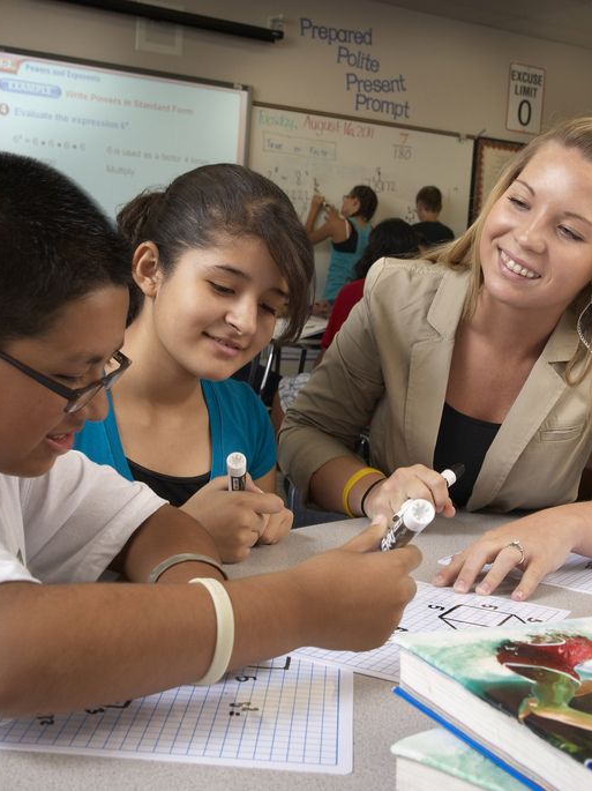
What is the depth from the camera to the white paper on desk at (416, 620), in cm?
100.7
